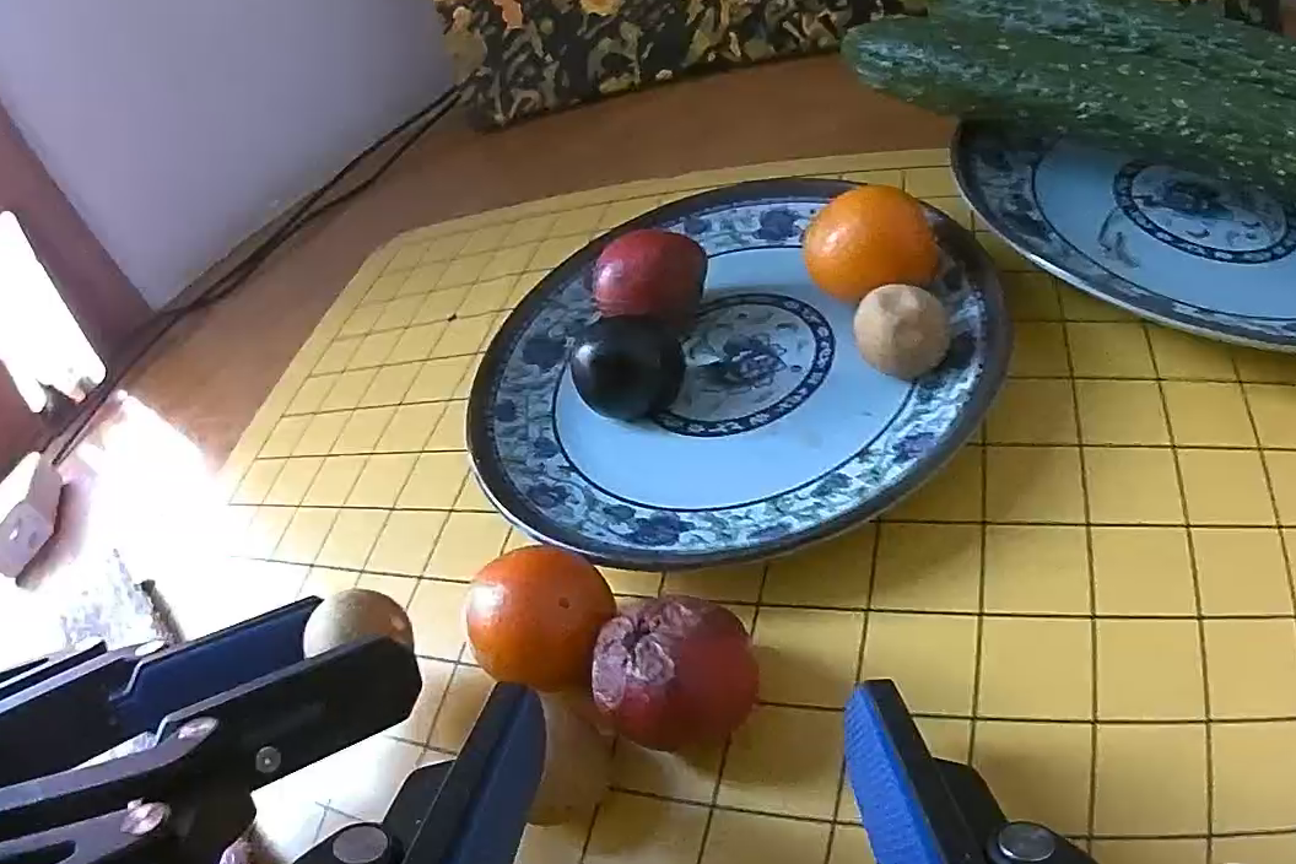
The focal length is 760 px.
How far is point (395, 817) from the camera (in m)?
0.09
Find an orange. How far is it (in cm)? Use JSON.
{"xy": [870, 236], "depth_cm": 18.2}
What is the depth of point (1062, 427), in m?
0.17
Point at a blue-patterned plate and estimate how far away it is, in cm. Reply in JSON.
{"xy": [782, 441], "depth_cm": 18.4}
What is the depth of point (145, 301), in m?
0.46
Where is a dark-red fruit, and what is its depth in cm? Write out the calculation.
Position in the image: (673, 668)
Edges: (592, 672), (757, 672)
Apparent span = 757 − 592 = 165 px
True span ≈ 3.0 cm
Depth = focal length × true span / apparent span = 760 × 3.0 / 165 = 13.8 cm
